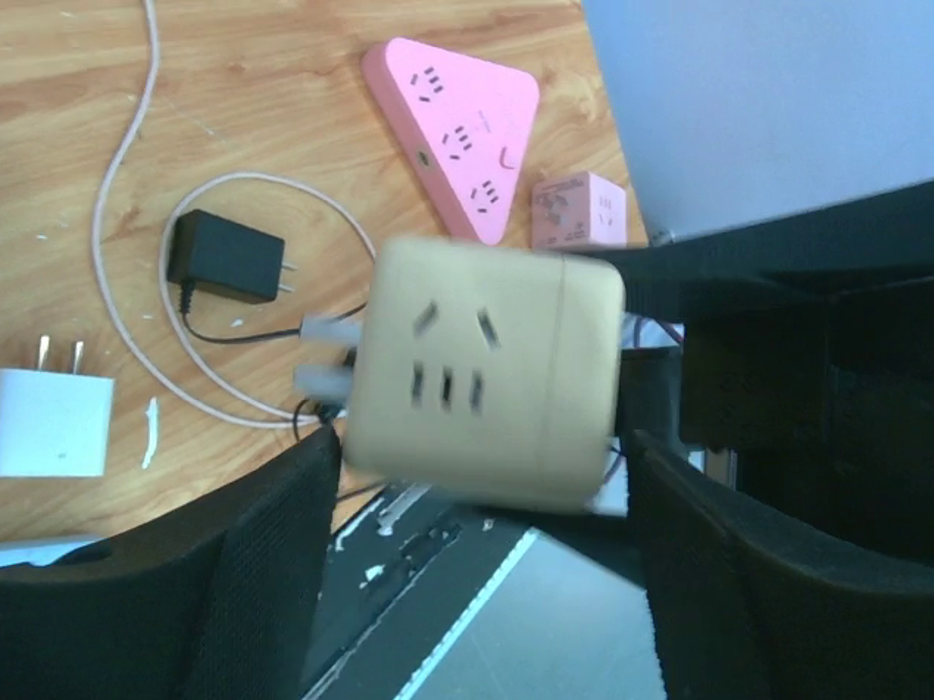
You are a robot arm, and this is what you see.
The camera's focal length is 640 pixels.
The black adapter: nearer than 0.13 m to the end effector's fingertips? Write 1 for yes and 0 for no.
0
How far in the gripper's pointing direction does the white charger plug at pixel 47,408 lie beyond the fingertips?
around 0.062 m
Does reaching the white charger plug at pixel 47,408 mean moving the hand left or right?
left
